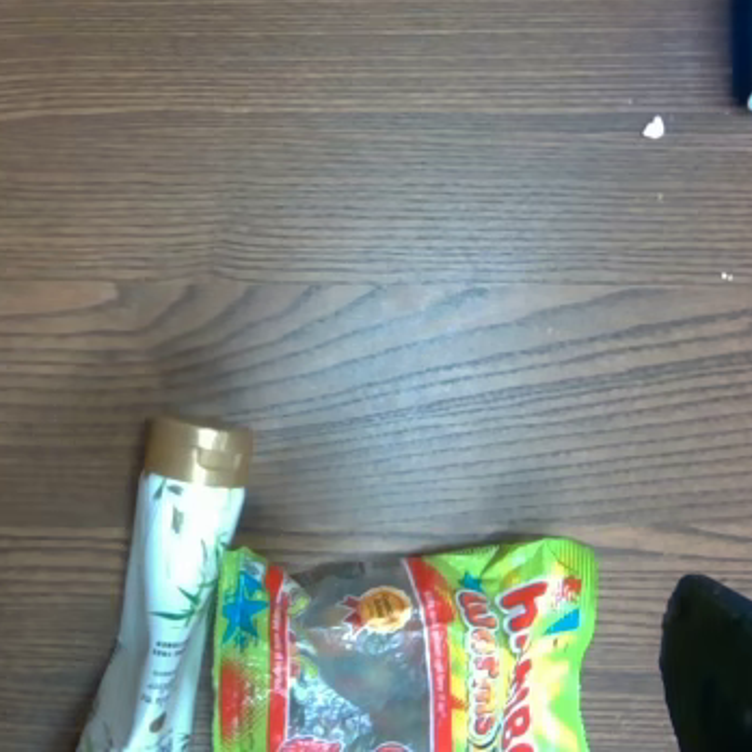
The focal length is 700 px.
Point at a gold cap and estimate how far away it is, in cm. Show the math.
Location: (199, 450)
Endpoints: (147, 442), (249, 459)
Size in the image = sqrt((249 - 147)^2 + (459 - 442)^2) = 103 px
Physical size: about 4.6 cm
Depth = focal length * physical size / size in the image = 700 * 4.6 / 103 = 31.3 cm
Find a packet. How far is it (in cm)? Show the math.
Location: (400, 653)
Endpoints: (215, 645), (586, 645)
Size in the image = 586 - 215 = 371 px
Physical size: about 17.1 cm
Depth = focal length * physical size / size in the image = 700 * 17.1 / 371 = 32.3 cm
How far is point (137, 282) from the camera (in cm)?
35.5
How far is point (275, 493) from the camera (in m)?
0.350
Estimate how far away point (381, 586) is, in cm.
31.8
